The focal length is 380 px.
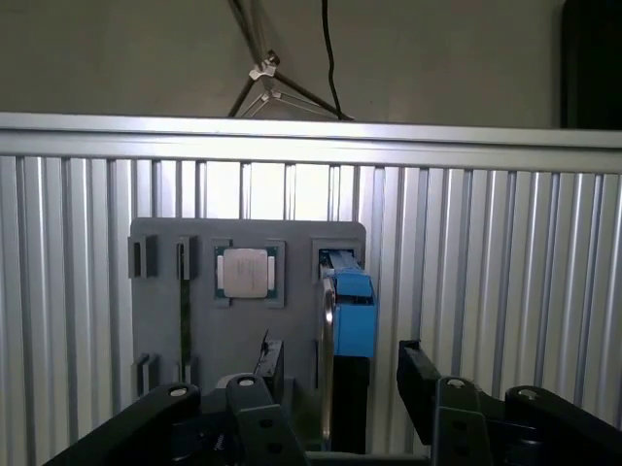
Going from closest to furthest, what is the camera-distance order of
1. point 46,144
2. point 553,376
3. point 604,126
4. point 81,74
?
point 46,144 → point 553,376 → point 604,126 → point 81,74

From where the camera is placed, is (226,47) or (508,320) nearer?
(508,320)

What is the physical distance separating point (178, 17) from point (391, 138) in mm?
1013

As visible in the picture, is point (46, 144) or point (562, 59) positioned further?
point (562, 59)

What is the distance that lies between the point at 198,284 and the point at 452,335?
235 millimetres

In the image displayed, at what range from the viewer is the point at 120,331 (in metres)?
0.346

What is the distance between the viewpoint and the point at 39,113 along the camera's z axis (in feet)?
1.076

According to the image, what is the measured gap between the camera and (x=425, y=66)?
1095 millimetres

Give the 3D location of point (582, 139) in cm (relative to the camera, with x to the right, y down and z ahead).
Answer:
(24.1, -8.6, 33.6)

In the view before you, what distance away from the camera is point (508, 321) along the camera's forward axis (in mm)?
350

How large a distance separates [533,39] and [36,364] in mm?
1365

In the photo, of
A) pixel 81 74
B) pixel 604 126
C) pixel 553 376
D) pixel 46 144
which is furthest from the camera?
pixel 81 74

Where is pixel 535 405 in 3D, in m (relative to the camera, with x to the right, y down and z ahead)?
(0.054, 0.042, 0.092)

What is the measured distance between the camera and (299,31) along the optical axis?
3.523 feet

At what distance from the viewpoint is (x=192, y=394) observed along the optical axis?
9.5 centimetres

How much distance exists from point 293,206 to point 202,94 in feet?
2.913

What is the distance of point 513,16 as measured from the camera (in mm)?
1097

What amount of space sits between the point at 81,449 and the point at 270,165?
0.282 m

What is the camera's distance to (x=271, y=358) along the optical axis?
0.123 m

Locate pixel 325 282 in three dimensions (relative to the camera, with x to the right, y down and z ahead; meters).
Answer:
(0.007, 0.026, 0.208)

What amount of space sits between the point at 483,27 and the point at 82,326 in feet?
4.063

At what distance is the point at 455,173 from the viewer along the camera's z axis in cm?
33.8

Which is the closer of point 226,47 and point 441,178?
point 441,178
